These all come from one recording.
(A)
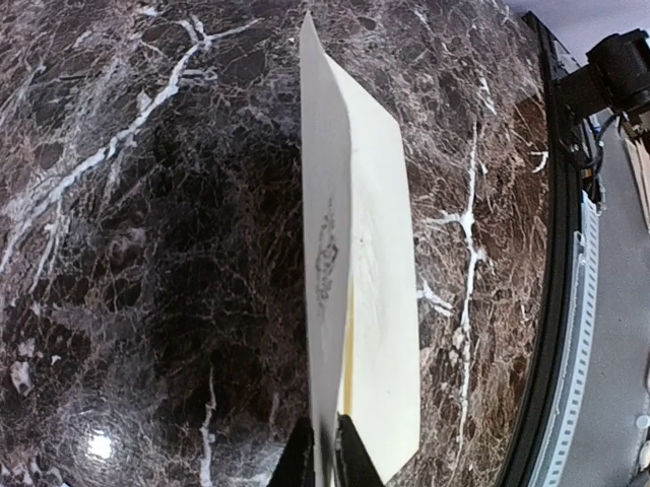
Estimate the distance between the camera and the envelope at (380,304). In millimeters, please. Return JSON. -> {"result_mm": 155}
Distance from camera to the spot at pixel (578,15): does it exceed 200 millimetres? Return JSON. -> {"result": true}
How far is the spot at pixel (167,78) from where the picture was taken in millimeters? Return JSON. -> {"result_mm": 171}
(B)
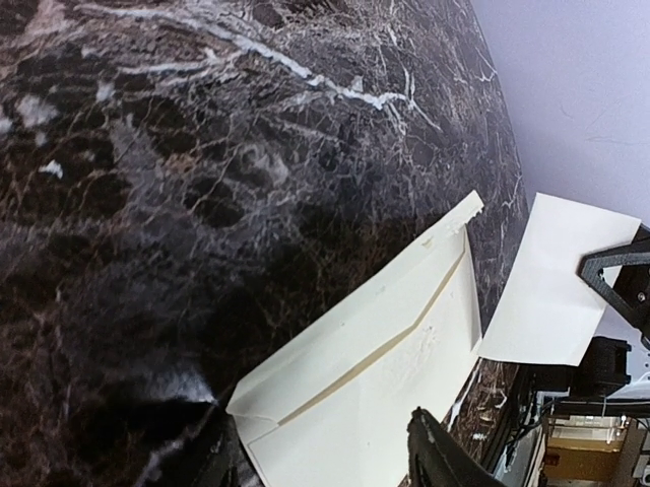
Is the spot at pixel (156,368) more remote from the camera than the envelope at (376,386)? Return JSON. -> {"result": false}
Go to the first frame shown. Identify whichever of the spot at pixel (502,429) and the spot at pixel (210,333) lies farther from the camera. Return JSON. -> {"result": "spot at pixel (502,429)"}
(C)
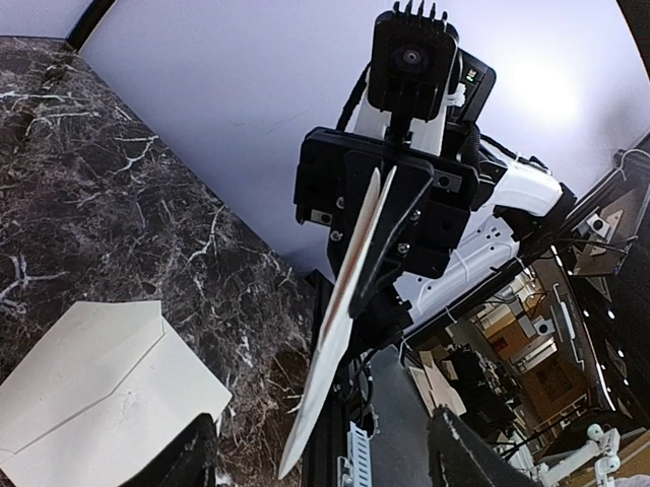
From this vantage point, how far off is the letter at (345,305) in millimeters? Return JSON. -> {"result_mm": 131}
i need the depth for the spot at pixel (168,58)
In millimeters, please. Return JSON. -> {"result_mm": 557}
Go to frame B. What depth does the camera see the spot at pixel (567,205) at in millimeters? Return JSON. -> {"result_mm": 176}
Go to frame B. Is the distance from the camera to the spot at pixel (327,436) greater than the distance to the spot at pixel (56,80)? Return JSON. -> {"result": true}
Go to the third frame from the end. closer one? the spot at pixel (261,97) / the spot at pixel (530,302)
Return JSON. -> {"result": "spot at pixel (261,97)"}
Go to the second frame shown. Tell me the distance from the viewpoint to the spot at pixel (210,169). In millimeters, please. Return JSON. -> {"result_mm": 99}
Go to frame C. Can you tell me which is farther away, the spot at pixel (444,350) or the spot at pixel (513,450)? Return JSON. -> {"result": "spot at pixel (444,350)"}
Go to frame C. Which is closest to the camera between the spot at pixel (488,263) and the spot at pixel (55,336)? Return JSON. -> {"result": "spot at pixel (55,336)"}
